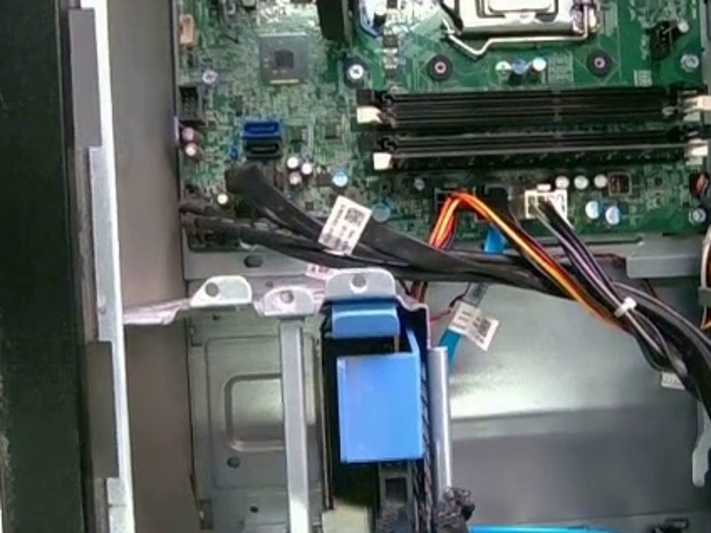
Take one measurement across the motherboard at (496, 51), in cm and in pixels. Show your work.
Physical size ≈ 24.4 cm
Endpoints: (178, 51), (701, 51)
Size in the image = 701 - 178 = 523 px
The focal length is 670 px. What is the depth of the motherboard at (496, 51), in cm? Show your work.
Distance from the camera = focal length × physical size / size in the image = 670 × 24.4 / 523 = 31.3 cm
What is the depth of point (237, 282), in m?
0.162
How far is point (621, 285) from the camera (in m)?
0.264
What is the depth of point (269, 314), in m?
0.163
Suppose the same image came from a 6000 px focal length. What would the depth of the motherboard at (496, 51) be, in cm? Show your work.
Distance from the camera = focal length × physical size / size in the image = 6000 × 24.4 / 523 = 279.9 cm
